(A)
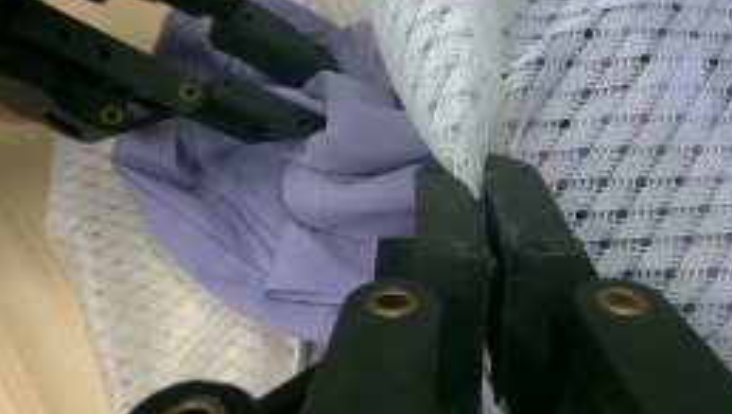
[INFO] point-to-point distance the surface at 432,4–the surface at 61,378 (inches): 7.4
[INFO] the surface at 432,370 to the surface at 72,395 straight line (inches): 7.8
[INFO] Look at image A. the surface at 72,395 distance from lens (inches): 8.7
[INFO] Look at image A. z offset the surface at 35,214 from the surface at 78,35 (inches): 3.7
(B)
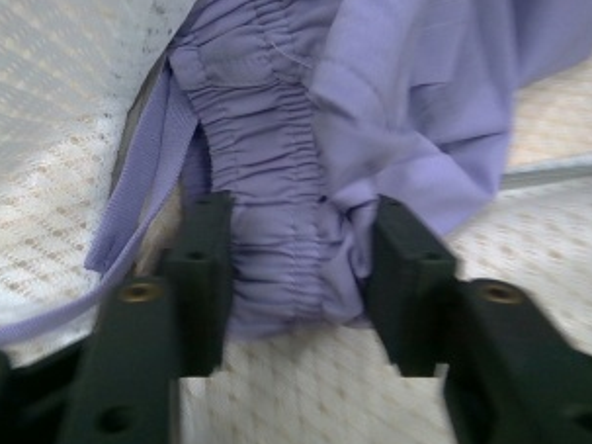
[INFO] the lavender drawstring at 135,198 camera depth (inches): 4.2
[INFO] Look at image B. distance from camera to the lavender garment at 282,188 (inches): 3.9
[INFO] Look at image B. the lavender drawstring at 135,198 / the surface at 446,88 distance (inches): 3.3
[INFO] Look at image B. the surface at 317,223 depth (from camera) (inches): 3.8
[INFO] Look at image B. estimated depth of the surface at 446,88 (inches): 4.4
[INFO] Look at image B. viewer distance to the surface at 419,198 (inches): 4.2
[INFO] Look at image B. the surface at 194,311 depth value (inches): 2.9
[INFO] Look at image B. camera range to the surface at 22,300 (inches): 4.5
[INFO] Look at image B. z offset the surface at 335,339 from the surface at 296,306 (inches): 1.1
